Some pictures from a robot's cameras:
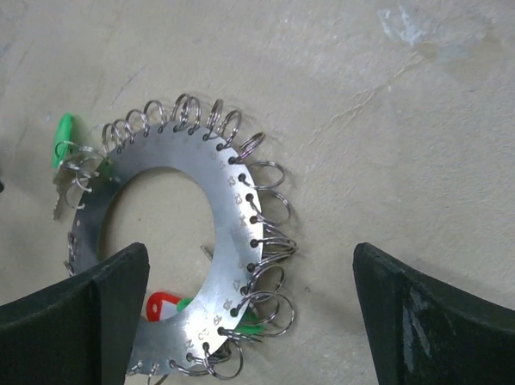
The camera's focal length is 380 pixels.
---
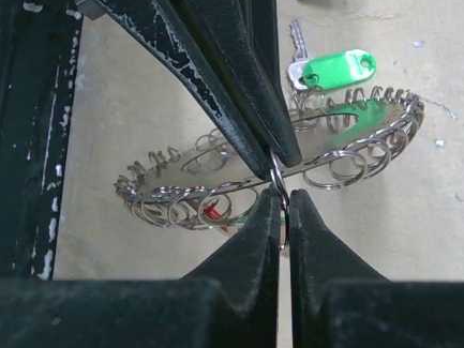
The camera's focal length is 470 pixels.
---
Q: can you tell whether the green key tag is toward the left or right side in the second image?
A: right
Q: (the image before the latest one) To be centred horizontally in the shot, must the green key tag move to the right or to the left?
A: right
